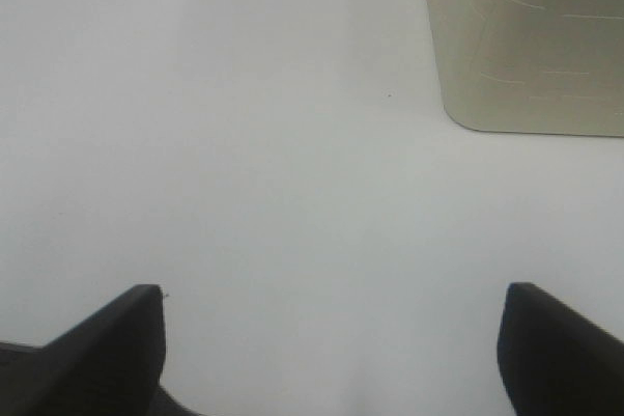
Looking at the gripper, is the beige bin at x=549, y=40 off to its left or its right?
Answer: right
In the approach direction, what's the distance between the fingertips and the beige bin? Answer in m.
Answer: 0.216
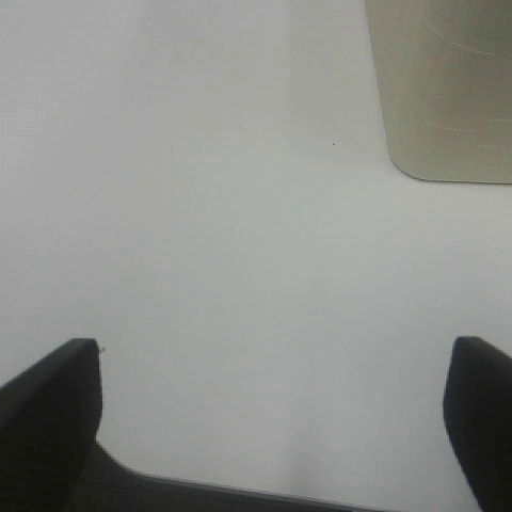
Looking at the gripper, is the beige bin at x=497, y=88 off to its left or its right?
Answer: right
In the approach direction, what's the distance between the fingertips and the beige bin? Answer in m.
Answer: 0.216
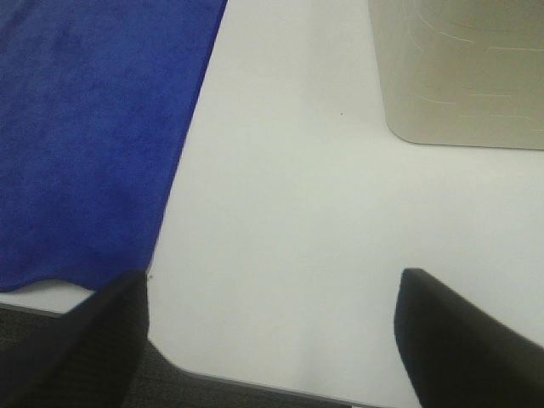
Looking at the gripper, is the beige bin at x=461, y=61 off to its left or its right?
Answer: right
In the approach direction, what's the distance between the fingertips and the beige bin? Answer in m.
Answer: 0.208
